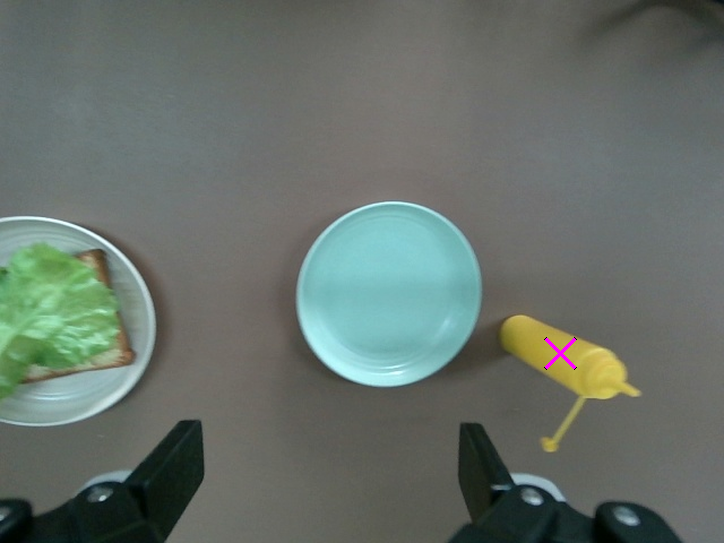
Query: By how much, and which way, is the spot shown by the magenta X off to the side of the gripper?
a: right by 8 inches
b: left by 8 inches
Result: a
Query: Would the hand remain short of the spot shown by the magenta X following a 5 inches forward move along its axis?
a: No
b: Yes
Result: b
